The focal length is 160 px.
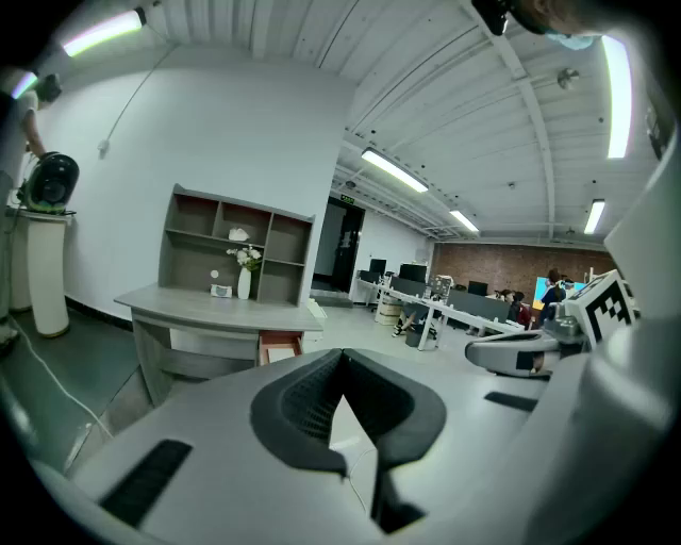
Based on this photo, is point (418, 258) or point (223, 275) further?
point (418, 258)

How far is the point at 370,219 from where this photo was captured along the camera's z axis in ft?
11.30

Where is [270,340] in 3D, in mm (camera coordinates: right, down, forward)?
(-263, 254, 553)

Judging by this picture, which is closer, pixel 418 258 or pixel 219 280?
pixel 219 280

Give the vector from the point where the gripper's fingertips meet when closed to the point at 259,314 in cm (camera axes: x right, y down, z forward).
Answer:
(-32.9, 11.1, 47.3)

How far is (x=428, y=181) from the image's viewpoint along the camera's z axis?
2.04m

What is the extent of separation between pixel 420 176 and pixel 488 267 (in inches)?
113.40

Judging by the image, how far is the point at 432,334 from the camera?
89.33 inches

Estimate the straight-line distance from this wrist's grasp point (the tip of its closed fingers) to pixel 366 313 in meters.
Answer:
3.08

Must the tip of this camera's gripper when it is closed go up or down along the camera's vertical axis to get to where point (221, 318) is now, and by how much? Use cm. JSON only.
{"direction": "down", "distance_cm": 10.1}

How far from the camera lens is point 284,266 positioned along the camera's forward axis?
32.51 inches

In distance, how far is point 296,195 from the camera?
2.616ft

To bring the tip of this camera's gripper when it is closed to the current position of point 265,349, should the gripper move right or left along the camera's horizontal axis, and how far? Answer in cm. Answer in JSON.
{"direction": "left", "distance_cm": 28.2}

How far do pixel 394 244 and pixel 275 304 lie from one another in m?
3.51

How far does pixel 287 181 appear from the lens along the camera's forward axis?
767 mm

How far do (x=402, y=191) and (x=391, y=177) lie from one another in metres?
0.44

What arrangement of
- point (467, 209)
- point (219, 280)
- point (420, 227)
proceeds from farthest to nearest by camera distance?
1. point (420, 227)
2. point (467, 209)
3. point (219, 280)

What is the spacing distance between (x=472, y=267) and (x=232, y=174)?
471.2 centimetres

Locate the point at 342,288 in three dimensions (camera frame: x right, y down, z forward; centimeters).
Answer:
(3.2, 36.1, 356.6)

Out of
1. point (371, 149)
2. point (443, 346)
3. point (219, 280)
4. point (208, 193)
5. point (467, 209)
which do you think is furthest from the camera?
point (467, 209)

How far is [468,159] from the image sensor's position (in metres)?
1.29

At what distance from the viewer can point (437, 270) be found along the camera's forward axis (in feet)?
13.66

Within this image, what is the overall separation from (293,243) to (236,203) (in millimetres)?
335

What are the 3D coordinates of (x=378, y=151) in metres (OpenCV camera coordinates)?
(0.361, -1.166, 1.308)

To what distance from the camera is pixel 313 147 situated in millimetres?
796

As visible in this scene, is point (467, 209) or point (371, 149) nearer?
point (371, 149)

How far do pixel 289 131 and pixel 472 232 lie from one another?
14.297ft
